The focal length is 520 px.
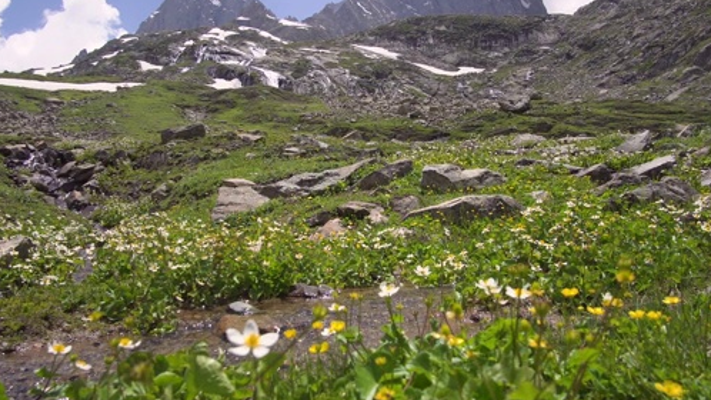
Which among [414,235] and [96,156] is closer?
[414,235]

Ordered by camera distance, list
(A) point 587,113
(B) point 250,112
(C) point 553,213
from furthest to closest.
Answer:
(B) point 250,112 → (A) point 587,113 → (C) point 553,213

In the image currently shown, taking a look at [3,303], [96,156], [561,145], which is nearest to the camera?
[3,303]

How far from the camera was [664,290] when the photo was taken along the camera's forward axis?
222 inches

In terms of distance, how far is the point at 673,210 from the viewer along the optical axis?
908cm

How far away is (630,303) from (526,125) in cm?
4569

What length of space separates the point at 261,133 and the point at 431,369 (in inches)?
1475

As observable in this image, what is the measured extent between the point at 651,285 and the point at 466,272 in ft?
7.93

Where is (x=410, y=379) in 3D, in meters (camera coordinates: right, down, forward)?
(0.26, 0.86, 2.51)

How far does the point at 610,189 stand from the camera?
1298cm

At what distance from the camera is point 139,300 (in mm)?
7154

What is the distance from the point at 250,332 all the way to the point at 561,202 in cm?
1120

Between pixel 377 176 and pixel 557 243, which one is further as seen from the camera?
pixel 377 176

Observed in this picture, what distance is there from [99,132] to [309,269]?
5051 cm

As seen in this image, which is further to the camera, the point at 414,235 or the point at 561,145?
the point at 561,145

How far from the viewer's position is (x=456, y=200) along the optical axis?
40.9ft

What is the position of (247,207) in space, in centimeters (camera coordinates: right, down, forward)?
(-370, 26, 1793)

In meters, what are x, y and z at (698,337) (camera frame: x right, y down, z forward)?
(2.26, 0.90, 3.43)

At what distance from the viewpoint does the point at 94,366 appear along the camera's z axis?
5.55 m

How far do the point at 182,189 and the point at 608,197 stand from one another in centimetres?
1744

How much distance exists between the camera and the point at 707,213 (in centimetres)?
832

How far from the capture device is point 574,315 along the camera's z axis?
17.9 feet

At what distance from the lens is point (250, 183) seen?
20797 mm
